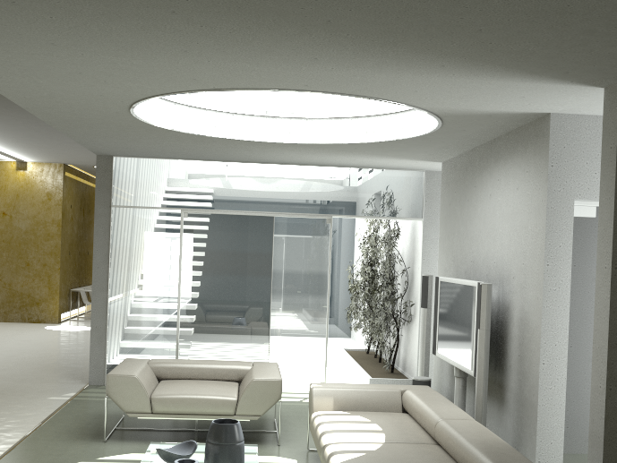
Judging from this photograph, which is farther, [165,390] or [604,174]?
[165,390]

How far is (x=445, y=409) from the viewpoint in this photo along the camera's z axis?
5.52 metres

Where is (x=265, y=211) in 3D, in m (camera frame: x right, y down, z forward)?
(-0.51, -0.23, 9.40)

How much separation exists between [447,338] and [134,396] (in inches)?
112

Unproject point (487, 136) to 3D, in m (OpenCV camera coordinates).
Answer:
(1.53, -0.81, 6.84)

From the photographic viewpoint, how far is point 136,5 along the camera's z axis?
3.53m

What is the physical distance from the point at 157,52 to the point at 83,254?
1496cm

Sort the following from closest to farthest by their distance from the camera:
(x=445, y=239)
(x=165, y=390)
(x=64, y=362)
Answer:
(x=165, y=390), (x=445, y=239), (x=64, y=362)

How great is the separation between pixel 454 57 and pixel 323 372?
584cm

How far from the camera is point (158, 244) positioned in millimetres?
9350

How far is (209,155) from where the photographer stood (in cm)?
895

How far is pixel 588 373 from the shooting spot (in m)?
5.80

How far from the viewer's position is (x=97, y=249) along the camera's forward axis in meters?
9.30

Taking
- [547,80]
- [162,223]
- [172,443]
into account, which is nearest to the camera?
[547,80]

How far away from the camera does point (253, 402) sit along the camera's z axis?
21.8 ft

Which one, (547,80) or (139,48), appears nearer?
(139,48)

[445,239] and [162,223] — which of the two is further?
[162,223]

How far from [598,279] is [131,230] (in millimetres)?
5982

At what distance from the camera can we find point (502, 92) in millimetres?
5044

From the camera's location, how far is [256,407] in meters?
6.65

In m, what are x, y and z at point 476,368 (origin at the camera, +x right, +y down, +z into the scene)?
(1.26, 1.03, 5.93)

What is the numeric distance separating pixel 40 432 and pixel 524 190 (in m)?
4.53

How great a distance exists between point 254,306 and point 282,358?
0.70 m
